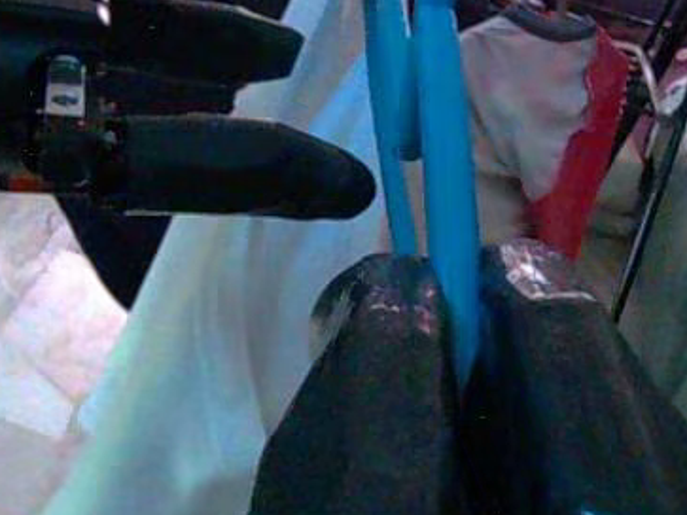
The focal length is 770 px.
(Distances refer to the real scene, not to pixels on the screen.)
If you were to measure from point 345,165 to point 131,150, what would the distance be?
0.187 feet

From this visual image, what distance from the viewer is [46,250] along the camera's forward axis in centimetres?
132.0

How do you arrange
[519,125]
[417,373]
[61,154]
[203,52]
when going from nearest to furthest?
[417,373] < [61,154] < [203,52] < [519,125]

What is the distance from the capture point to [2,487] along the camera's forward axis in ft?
3.158

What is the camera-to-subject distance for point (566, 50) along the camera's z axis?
2.091 feet

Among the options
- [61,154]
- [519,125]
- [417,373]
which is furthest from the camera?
[519,125]

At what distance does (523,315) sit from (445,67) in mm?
31

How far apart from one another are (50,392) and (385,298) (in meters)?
1.099

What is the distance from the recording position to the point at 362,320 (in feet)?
0.239

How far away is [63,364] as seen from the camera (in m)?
1.122

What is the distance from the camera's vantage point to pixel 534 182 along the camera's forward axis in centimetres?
66.1

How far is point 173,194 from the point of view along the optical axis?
0.635 ft

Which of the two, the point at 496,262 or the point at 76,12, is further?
the point at 76,12

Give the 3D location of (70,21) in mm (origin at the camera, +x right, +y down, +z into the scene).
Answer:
(-70, -61, 196)

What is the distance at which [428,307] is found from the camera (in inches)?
2.98

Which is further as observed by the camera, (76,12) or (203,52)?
(203,52)

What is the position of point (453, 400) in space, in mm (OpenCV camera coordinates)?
(10, 13, 66)

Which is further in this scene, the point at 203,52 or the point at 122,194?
the point at 203,52

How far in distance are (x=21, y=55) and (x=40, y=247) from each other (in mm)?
1208

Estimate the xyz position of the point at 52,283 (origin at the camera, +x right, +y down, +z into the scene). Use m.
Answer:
(-0.469, 0.041, 1.254)

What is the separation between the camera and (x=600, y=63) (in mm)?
674

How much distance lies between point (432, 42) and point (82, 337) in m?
1.167
